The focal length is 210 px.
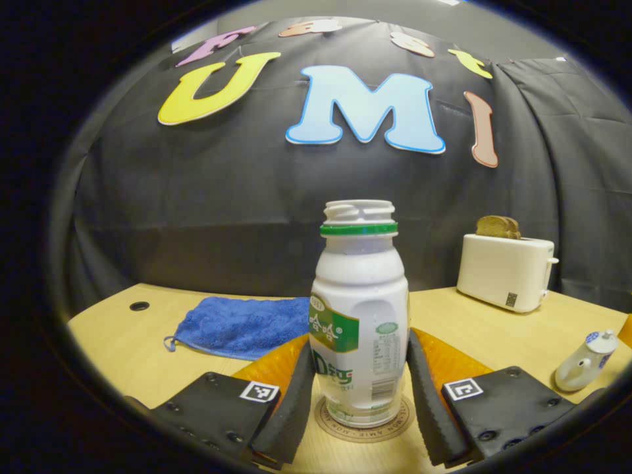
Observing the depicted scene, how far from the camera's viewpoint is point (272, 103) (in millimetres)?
399

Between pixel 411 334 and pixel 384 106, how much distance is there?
0.527 metres

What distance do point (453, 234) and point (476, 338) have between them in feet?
1.029

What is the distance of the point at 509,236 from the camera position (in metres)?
0.312

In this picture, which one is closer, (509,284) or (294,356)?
(294,356)

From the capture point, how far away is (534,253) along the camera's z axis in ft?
0.765

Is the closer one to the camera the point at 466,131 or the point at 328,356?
the point at 328,356

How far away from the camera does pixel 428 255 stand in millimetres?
465

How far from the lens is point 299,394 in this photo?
71 mm

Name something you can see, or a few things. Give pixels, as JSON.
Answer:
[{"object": "white water bottle", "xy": [361, 296]}, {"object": "teapot", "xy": [584, 365]}, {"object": "round coaster", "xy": [331, 421]}]

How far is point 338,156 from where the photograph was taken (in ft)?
1.370

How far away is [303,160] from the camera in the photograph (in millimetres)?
418

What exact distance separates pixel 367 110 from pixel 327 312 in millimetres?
496

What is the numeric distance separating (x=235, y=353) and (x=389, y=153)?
51.4 centimetres

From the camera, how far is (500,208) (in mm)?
460

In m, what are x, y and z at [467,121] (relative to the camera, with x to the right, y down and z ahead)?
(0.415, -0.400, 0.416)

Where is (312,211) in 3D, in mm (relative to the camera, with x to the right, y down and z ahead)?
(-8, -58, 434)

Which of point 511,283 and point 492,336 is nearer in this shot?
point 492,336
